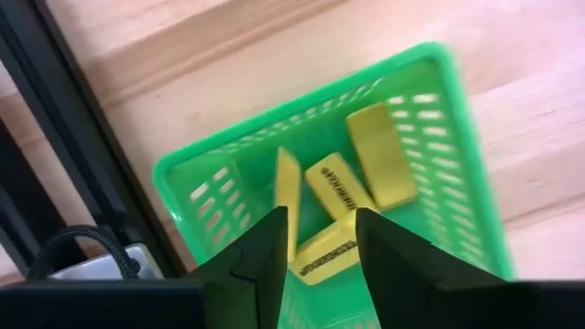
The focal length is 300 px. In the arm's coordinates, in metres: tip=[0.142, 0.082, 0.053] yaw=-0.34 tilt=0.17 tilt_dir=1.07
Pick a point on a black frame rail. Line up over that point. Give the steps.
Black frame rail: pixel (37, 58)
Going straight down, the gripper lands at: (311, 186)
Error right in the picture ≈ -0.129 m
Error up in the picture ≈ 0.065 m
Picture right, in the arm's axes = (cos(yaw), sin(yaw)) = (cos(-0.34), sin(-0.34)) = (0.943, -0.333)
Picture up, in the arm's axes = (-sin(yaw), cos(yaw)) = (0.333, 0.943)
Move = error right × picture right + error up × picture up = -0.129 × (0.943, -0.333) + 0.065 × (0.333, 0.943) = (-0.100, 0.104) m
Target = tip + move = (0.142, 0.082) + (-0.100, 0.104) = (0.042, 0.186) m
Length of the move = √((-0.100)² + 0.104²) = 0.144 m
Lined up before the move (within 0.02 m)? 0.144 ≥ 0.02, so no
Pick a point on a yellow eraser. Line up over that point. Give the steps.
Yellow eraser: pixel (370, 122)
Going straight down, the gripper lands at: (311, 186)
Error right in the picture ≈ 0.030 m
Error up in the picture ≈ 0.034 m
Picture right, in the arm's axes = (cos(yaw), sin(yaw)) = (cos(-0.34), sin(-0.34)) = (0.943, -0.333)
Picture up, in the arm's axes = (-sin(yaw), cos(yaw)) = (0.333, 0.943)
Move = error right × picture right + error up × picture up = 0.030 × (0.943, -0.333) + 0.034 × (0.333, 0.943) = (0.040, 0.022) m
Target = tip + move = (0.142, 0.082) + (0.040, 0.022) = (0.182, 0.104) m
Length of the move = √(0.040² + 0.022²) = 0.046 m
Lined up before the move (within 0.02 m)? 0.046 ≥ 0.02, so no
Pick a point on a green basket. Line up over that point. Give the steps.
Green basket: pixel (458, 214)
Going straight down, the gripper lands at: (311, 186)
Error right in the picture ≈ 0.068 m
Error up in the picture ≈ -0.009 m
Picture right, in the arm's axes = (cos(yaw), sin(yaw)) = (cos(-0.34), sin(-0.34)) = (0.943, -0.333)
Picture up, in the arm's axes = (-sin(yaw), cos(yaw)) = (0.333, 0.943)
Move = error right × picture right + error up × picture up = 0.068 × (0.943, -0.333) + (-0.009) × (0.333, 0.943) = (0.061, -0.031) m
Target = tip + move = (0.142, 0.082) + (0.061, -0.031) = (0.203, 0.051) m
Length of the move = √(0.061² + (-0.031)²) = 0.068 m
Lined up before the move (within 0.02 m)? 0.068 ≥ 0.02, so no
